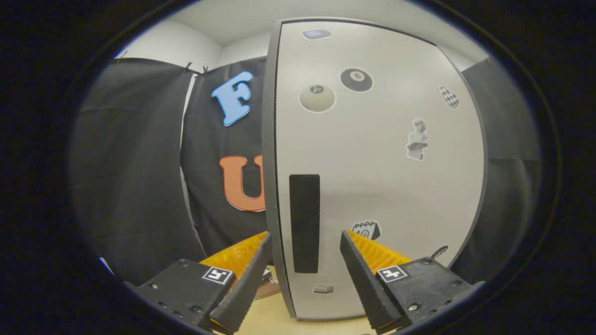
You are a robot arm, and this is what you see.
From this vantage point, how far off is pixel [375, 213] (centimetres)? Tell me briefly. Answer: Close to 17.4 centimetres.
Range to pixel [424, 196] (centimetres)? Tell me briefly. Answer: Close to 16.3 centimetres.
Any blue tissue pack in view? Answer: no
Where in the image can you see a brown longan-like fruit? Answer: I don't see the brown longan-like fruit anywhere in the frame.
